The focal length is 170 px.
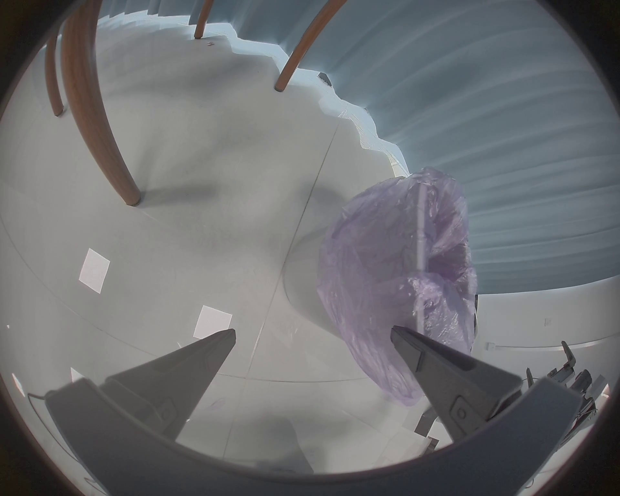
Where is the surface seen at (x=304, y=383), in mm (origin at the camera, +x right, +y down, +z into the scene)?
(-11, 280, 289)

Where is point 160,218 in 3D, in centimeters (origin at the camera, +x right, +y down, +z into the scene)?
(-22.3, -4.6, 19.5)

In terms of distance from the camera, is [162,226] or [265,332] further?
[265,332]

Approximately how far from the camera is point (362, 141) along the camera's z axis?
0.50 meters

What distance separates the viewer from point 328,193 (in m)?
0.38

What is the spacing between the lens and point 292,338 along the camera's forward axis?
0.29m

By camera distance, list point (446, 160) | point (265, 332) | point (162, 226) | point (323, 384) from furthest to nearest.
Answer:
point (446, 160)
point (323, 384)
point (265, 332)
point (162, 226)

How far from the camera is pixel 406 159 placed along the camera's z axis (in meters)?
0.57

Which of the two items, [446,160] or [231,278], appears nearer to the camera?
[231,278]

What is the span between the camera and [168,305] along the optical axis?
0.19m

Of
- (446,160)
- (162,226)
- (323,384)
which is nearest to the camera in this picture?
(162,226)

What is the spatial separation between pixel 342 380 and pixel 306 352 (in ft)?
0.49

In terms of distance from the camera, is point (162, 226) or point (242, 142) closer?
point (162, 226)

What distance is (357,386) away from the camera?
0.36 m

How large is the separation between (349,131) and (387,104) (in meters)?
0.17

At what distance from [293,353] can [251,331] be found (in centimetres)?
9.7

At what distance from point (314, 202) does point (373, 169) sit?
1.013ft

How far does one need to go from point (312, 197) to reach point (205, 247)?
0.23 m

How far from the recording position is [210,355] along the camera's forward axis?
6.3cm

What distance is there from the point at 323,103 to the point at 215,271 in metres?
0.56

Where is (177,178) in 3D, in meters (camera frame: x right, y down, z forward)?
(-0.212, -0.113, 0.210)

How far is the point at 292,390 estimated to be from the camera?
0.27 meters

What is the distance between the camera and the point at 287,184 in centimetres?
32.4
